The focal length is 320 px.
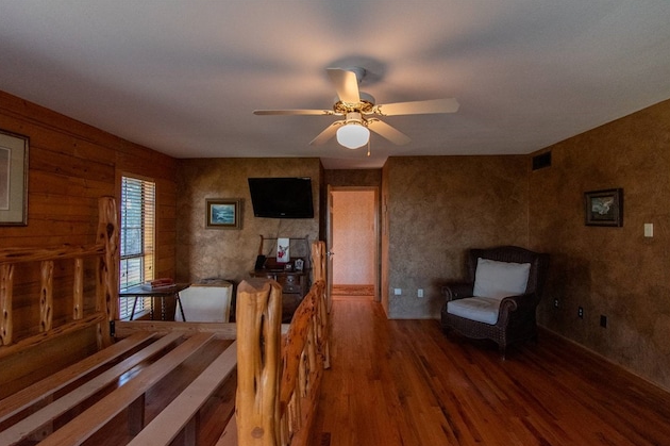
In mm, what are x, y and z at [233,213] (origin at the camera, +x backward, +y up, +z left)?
(-4744, 142, 1506)

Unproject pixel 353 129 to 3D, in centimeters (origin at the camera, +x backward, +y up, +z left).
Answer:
(-203, 59, -12)

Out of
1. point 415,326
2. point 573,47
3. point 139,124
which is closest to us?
point 573,47

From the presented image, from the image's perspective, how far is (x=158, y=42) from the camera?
172 cm

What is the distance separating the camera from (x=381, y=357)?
334cm

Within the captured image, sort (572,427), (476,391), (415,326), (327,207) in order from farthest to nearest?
(327,207) → (415,326) → (476,391) → (572,427)

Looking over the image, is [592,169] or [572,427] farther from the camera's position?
[592,169]

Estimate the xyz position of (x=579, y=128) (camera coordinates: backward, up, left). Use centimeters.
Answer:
(-333, 99, -255)

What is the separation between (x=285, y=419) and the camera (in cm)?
114

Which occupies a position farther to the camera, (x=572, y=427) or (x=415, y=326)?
(x=415, y=326)

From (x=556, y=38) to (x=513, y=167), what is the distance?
323cm

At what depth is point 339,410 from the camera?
94.6 inches

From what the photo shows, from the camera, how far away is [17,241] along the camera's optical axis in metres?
2.43

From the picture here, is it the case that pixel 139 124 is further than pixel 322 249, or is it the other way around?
pixel 139 124

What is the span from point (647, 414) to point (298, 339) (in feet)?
8.97

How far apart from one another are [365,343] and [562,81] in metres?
3.08

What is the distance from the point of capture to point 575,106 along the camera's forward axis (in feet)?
8.84

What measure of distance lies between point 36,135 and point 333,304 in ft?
14.4

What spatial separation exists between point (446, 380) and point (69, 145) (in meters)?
4.03

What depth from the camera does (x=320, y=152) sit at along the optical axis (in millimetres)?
4420

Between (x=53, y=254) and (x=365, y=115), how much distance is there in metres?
2.40

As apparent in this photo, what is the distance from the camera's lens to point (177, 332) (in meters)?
2.64

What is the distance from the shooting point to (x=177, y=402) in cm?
167
